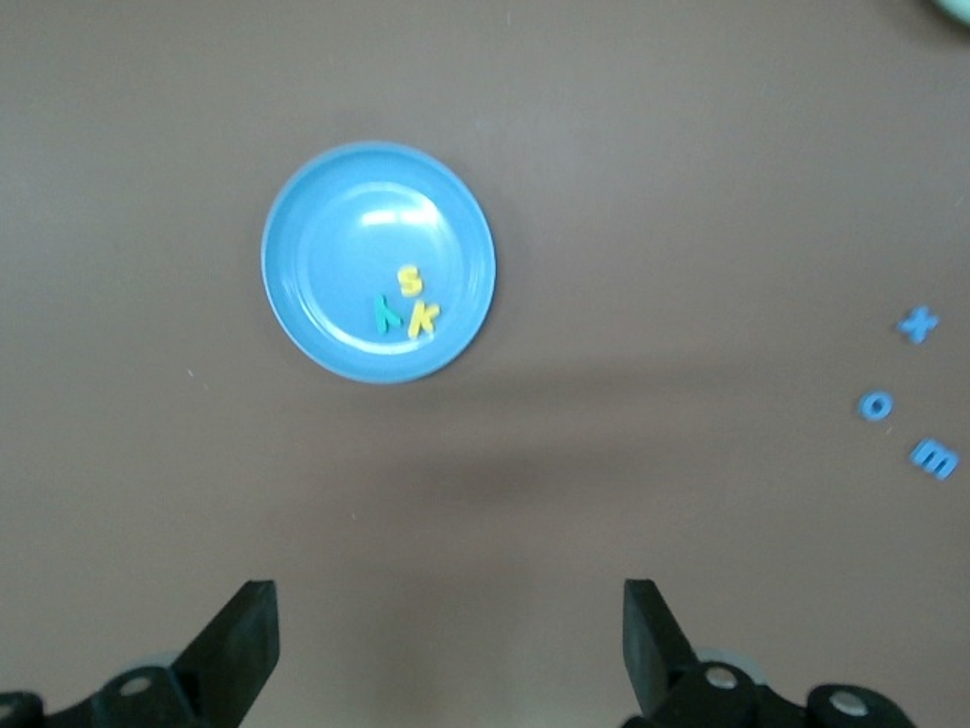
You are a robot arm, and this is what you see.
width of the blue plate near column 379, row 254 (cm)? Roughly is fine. 20 cm
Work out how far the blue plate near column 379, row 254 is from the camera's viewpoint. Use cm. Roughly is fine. 51 cm
